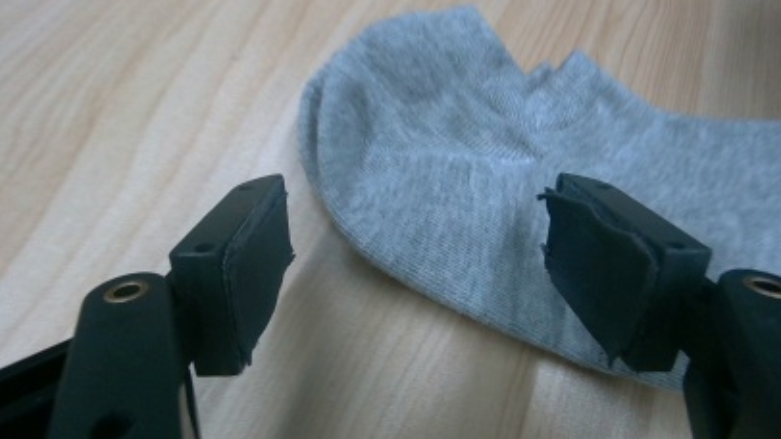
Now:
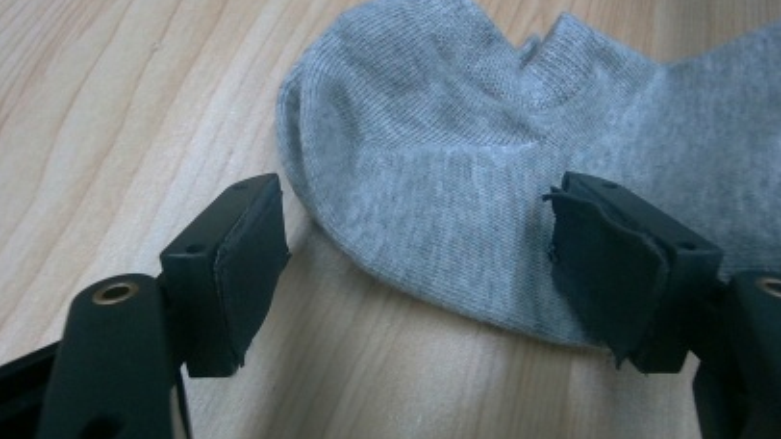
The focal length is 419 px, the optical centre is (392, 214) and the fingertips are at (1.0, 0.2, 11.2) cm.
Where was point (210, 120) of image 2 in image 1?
[284, 128]
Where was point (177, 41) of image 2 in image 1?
[255, 52]
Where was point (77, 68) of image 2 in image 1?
[165, 69]
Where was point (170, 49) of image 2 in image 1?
[248, 59]
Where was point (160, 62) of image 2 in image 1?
[239, 70]
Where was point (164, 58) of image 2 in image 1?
[243, 67]
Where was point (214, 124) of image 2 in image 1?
[286, 132]
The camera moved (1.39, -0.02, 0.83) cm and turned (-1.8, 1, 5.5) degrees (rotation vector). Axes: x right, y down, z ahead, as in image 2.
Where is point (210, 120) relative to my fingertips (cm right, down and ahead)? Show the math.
In image 1: (284, 128)
Lens distortion: small
Corrected for the turn = (284, 128) rotated by (1.8, -1, -5.5) degrees = (267, 125)
Disparity in x = 267 - 210 = 57 px
Pixels from centre = 267 - 392 = -125 px
Depth = (focal length * move right - pixels from centre * move ahead) / disparity = (419 * 1.39 - (-125) * 0.83) / 57 = (582.41 - (-103.75)) / 57 = 686.16 / 57 = 12.0 cm
Right of the camera = (x - centre x) * depth / focal length = (210 - 392) * 12.0 / 419 = -5.2 cm
Down from the camera = (y - centre y) * depth / focal length = (120 - 214) * 12.0 / 419 = -2.7 cm
From the fingertips = (right, down, depth) - fingertips = (-5.2, -2.7, 12.0) - (1.0, 0.2, 11.2) = (-6.2, -2.9, 0.8) cm
Between the fingers? no
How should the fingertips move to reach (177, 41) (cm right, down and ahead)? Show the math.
In image 1: (255, 52)
Lens distortion: small
Corrected for the turn = (255, 52) rotated by (1.8, -1, -5.5) degrees = (229, 50)
Disparity in x = 229 - 177 = 52 px
Pixels from centre = 229 - 392 = -163 px
Depth = (focal length * move right - pixels from centre * move ahead) / disparity = (419 * 1.39 - (-163) * 0.83) / 52 = (582.41 - (-135.29)) / 52 = 717.7 / 52 = 13.8 cm
Right of the camera = (x - centre x) * depth / focal length = (177 - 392) * 13.8 / 419 = -7.1 cm
Down from the camera = (y - centre y) * depth / focal length = (41 - 214) * 13.8 / 419 = -5.7 cm
From the fingertips = (right, down, depth) - fingertips = (-7.1, -5.7, 13.8) - (1.0, 0.2, 11.2) = (-8.1, -5.9, 2.6) cm
Between the fingers? no
